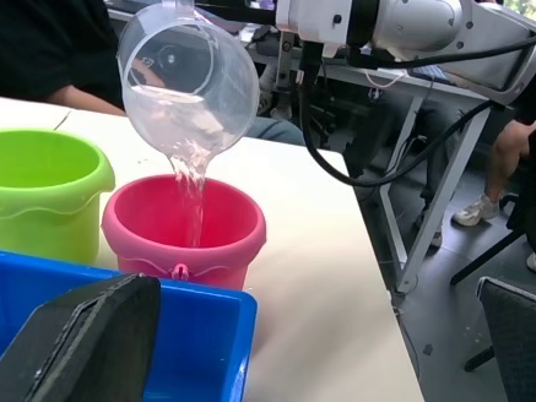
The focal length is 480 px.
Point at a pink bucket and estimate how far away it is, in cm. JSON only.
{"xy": [142, 224], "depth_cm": 34.3}
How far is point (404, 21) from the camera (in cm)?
28.7
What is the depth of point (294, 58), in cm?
32.0
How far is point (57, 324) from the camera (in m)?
0.066
